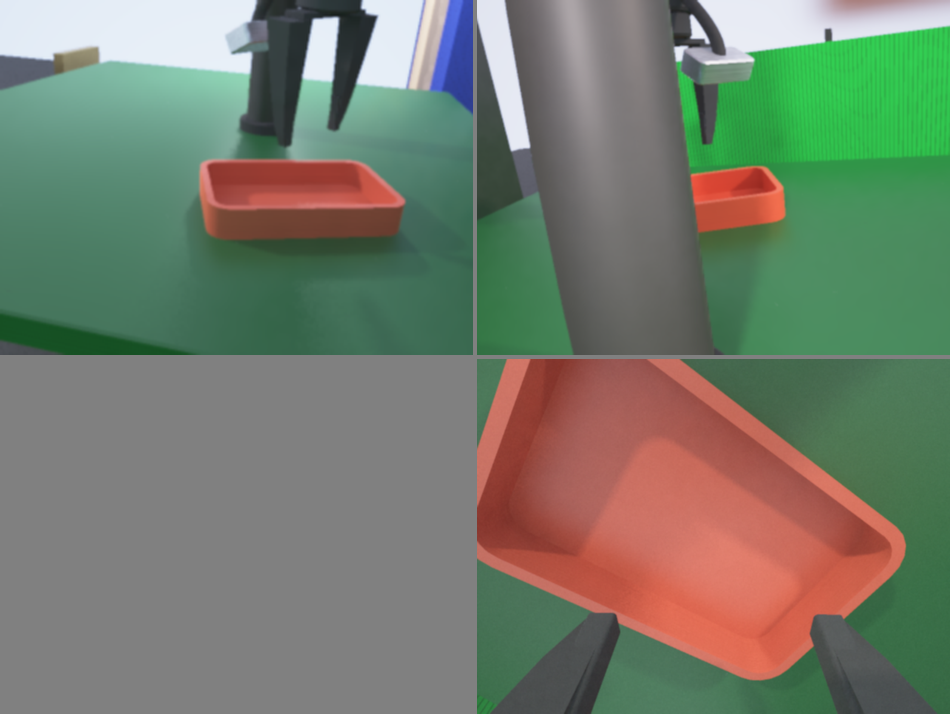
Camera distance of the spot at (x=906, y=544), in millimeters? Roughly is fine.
192 mm
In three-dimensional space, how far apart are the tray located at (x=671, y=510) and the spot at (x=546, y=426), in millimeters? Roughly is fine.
76 mm
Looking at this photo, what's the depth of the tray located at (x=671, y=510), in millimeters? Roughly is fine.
171 mm
